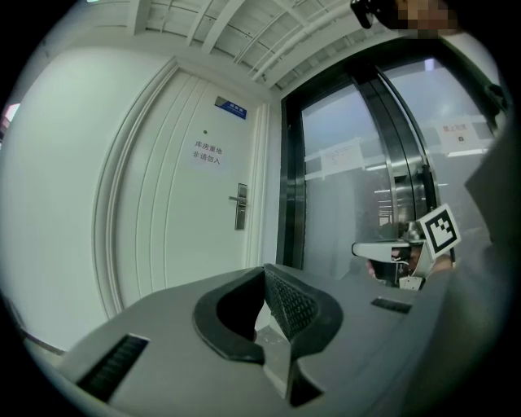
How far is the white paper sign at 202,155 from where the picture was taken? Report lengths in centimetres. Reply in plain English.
Its depth is about 73 centimetres.

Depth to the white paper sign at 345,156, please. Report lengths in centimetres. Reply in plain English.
83 centimetres, roughly.

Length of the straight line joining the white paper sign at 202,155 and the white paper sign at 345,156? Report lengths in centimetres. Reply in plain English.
That's roughly 107 centimetres.

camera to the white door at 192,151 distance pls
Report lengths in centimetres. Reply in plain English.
69 centimetres, roughly.

